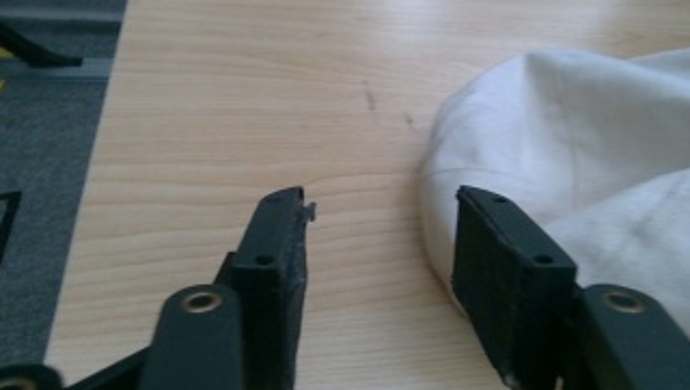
Would the spot at pixel (70, 78) be more than 90 centimetres from the camera in this shot? True or false?
True.
Measure the straight-line distance from the spot at pixel (24, 1) to the white cap @ (630, 156). Give it in cm. Digits only.
160.1
Depth-wise, which is further back, the spot at pixel (24, 1) or the white cap @ (630, 156)?
spot at pixel (24, 1)
Checking: how far is the spot at pixel (578, 119) from my camera right now? Give it in cm. Digits only.
23.2
